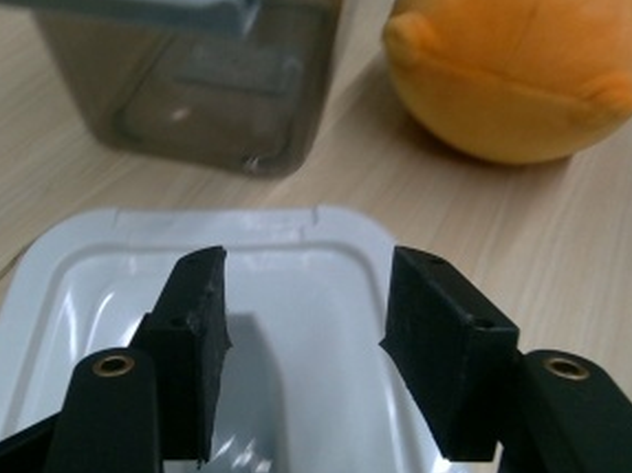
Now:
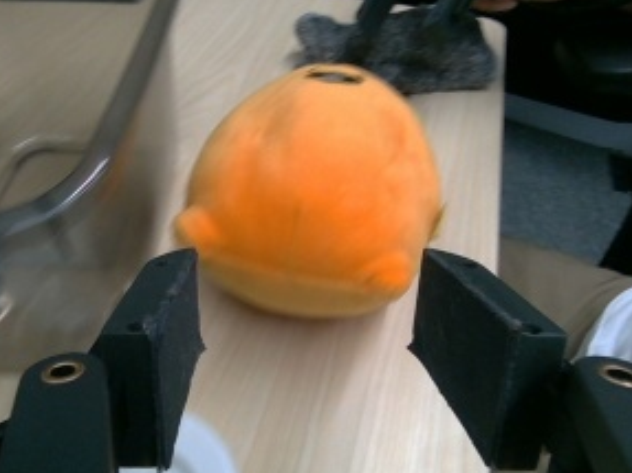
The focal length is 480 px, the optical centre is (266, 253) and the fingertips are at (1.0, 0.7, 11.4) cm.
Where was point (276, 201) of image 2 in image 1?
out of view
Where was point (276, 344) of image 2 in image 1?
[449, 181]
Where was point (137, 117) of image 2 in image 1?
out of view
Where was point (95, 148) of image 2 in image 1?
out of view
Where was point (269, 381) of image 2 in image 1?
[440, 212]
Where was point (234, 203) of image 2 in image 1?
[459, 4]
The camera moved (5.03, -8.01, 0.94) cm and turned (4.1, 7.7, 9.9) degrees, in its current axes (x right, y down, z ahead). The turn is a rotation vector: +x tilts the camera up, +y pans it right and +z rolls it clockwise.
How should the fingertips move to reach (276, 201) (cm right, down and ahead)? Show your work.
In image 1: out of view, so can't triangulate
Estimated depth ≈ 20.1 cm
Right of the camera = (x - centre x) * depth / focal length = (276 - 266) * 20.1 / 480 = 0.4 cm
Down from the camera = (y - centre y) * depth / focal length = (201 - 253) * 20.1 / 480 = -2.2 cm
From the fingertips = (right, down, depth) - fingertips = (0.4, -2.2, 20.1) - (1.0, 0.7, 11.4) = (-0.6, -2.9, 8.7) cm
Between the fingers? no
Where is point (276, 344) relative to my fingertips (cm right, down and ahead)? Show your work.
In image 1: (449, 181)
Lens distortion: small
Corrected for the turn = (449, 181) rotated by (-4.1, -7.7, -9.9) degrees = (366, 194)
Disparity in y = 194 - 344 = -150 px
Pixels from centre = 194 - 253 = -59 px
Depth = (focal length * move down - pixels from centre * move ahead) / disparity = (480 * (-8.01) - (-59) * 0.94) / (-150) = (-3844.8 - (-55.46)) / (-150) = -3789.34 / (-150) = 25.3 cm
Right of the camera = (x - centre x) * depth / focal length = (276 - 266) * 25.3 / 480 = 0.5 cm
Down from the camera = (y - centre y) * depth / focal length = (344 - 253) * 25.3 / 480 = 4.8 cm
From the fingertips = (right, down, depth) - fingertips = (0.5, 4.8, 25.3) - (1.0, 0.7, 11.4) = (-0.5, 4.1, 13.9) cm
Between the fingers? no
